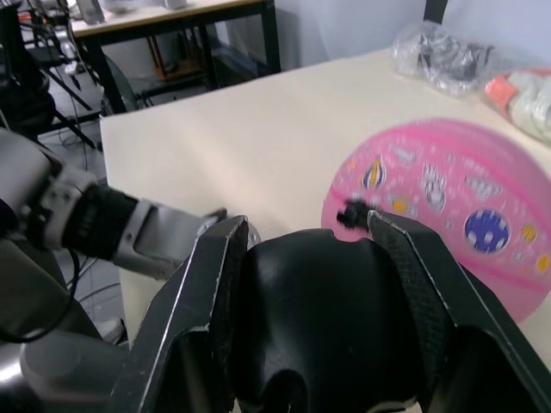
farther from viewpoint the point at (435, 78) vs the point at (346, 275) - The point at (435, 78).
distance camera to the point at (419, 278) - 6.7 centimeters.
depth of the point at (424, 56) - 71.3 centimeters.
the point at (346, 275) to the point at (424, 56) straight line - 77.9 centimeters.
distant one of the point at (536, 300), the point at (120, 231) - The point at (120, 231).
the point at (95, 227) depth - 26.4 centimeters.
